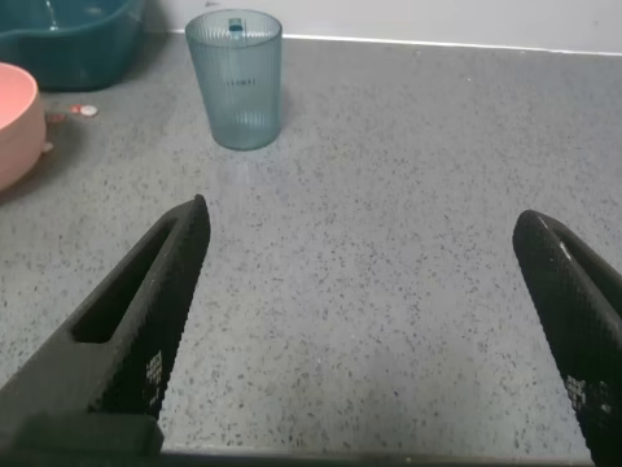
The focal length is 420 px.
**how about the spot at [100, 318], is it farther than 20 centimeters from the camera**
No

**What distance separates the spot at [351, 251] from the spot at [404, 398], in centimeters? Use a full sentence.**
The real-world distance between the spot at [351, 251] and the spot at [404, 398] is approximately 12.3 centimeters.

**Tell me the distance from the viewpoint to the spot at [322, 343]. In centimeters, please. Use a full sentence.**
The estimated depth of the spot at [322, 343] from the camera is 28.4 centimeters.

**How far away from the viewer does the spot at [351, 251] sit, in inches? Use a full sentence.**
The distance from the camera to the spot at [351, 251] is 13.4 inches.

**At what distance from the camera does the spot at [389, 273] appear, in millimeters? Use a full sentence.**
The spot at [389, 273] lies at roughly 325 millimeters from the camera.

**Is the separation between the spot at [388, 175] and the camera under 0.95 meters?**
Yes

